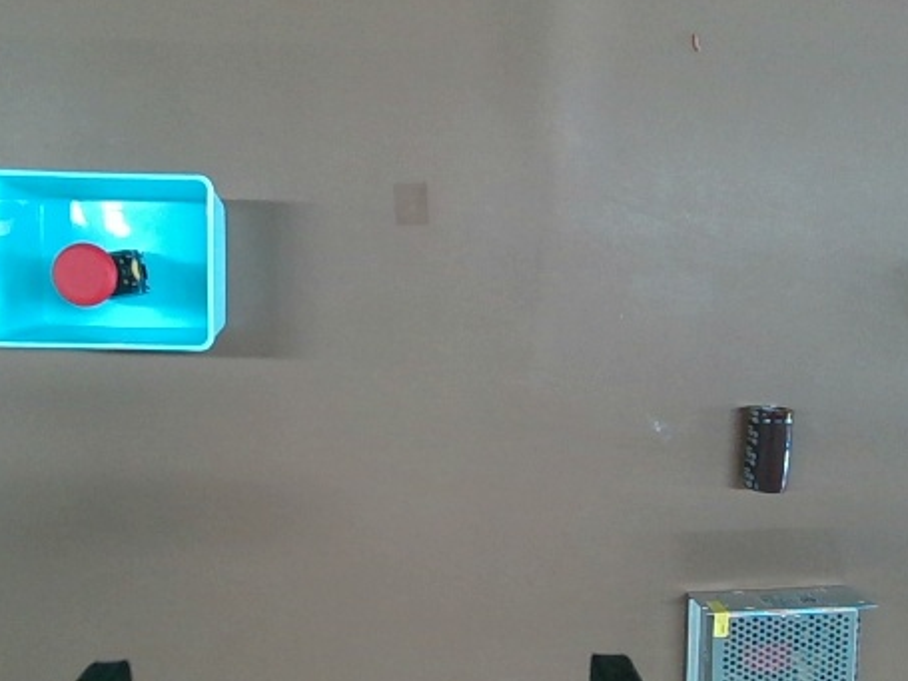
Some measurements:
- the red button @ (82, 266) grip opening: 1.4in
